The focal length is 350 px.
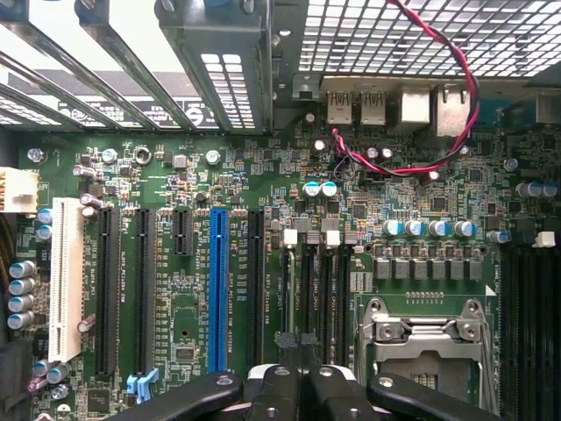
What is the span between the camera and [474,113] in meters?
0.096

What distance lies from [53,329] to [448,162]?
0.235m

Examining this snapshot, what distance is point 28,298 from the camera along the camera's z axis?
0.622 ft

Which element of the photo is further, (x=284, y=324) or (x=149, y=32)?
(x=284, y=324)

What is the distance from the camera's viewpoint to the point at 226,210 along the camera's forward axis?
0.196m

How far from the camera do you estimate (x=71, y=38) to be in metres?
0.099

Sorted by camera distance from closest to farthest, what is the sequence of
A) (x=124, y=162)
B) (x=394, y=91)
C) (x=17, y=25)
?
(x=17, y=25) < (x=394, y=91) < (x=124, y=162)

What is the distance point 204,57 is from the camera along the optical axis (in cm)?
10.3

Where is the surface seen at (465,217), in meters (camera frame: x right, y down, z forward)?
(0.107, 0.002, 0.198)

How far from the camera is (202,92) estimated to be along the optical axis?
13.2 centimetres

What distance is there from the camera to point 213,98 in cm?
13.8

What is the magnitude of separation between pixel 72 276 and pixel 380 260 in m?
0.169

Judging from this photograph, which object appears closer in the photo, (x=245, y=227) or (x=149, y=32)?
(x=149, y=32)

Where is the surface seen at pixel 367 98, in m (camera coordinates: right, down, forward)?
(0.046, -0.061, 0.181)

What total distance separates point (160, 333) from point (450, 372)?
6.51 inches

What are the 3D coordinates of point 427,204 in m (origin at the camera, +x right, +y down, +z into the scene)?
(0.085, -0.006, 0.198)

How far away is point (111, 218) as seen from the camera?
18.7 cm

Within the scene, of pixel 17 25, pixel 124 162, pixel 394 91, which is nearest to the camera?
pixel 17 25

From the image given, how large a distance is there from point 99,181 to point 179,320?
91mm

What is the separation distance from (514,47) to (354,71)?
0.208 ft

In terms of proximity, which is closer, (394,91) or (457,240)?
(394,91)

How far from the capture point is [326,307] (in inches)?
7.61

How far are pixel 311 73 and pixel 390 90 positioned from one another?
4.4 cm
